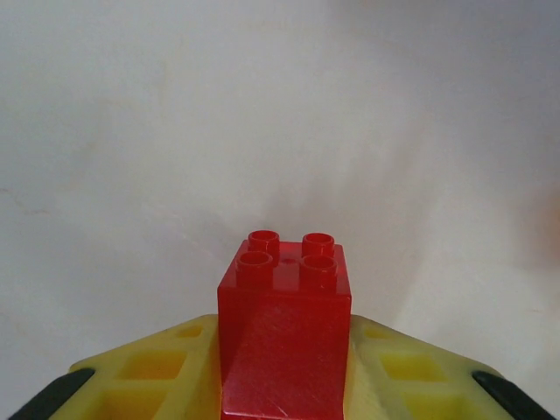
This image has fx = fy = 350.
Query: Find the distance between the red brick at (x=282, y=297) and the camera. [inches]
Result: 3.1
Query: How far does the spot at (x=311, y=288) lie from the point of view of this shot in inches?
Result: 3.2
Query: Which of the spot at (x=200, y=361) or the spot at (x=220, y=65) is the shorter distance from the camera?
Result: spot at (x=200, y=361)
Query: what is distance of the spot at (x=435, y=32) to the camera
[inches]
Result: 4.7
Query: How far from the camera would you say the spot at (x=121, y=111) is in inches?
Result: 5.3
